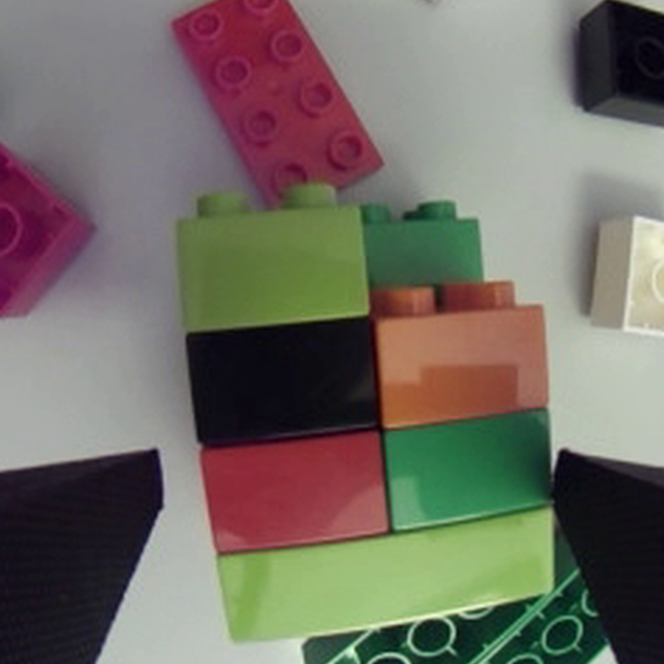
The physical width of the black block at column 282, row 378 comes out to 0.018m.
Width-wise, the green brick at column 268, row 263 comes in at 0.018m.
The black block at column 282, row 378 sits 0.105m from the camera.
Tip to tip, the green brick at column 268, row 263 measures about 0.031m.
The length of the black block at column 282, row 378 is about 0.030m.
